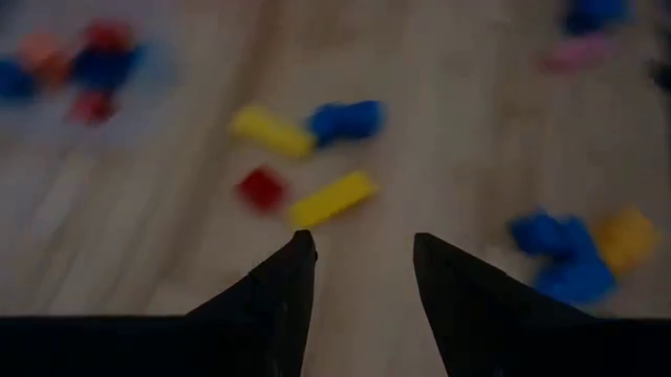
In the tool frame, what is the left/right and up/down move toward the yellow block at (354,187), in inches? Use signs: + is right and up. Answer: (0.2, -1.8)
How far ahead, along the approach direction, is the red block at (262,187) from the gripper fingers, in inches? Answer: 6.8
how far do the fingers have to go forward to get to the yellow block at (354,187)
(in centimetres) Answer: 18.9
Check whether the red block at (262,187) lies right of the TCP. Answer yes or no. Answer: no
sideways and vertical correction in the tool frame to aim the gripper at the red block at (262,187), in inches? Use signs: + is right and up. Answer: (-2.9, -1.6)
